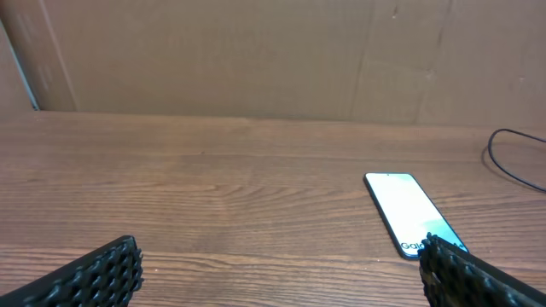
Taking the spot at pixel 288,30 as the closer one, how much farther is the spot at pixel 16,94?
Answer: 8.8 cm
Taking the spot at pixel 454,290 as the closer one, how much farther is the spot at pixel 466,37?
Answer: 45.9 cm
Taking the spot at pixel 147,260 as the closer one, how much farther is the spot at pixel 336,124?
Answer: 32.0 cm
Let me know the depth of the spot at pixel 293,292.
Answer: 26.3 cm
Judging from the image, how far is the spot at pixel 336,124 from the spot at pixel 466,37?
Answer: 29.9 cm
